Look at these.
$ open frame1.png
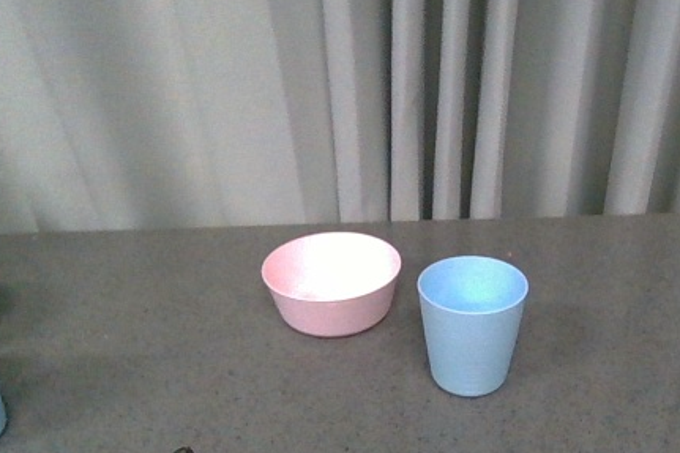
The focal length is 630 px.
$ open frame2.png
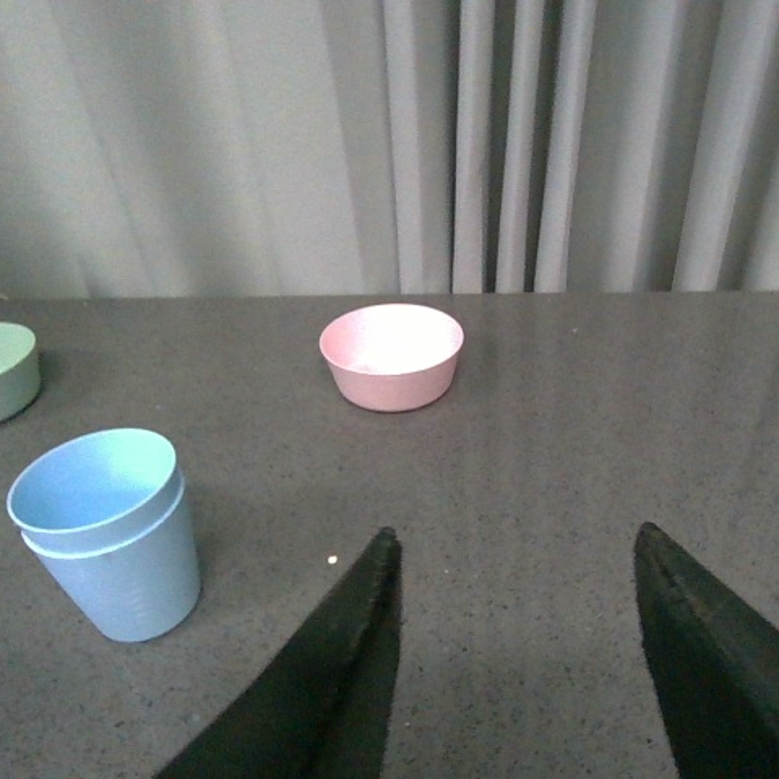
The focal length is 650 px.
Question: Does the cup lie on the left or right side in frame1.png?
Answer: right

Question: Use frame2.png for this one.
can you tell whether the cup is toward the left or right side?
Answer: left

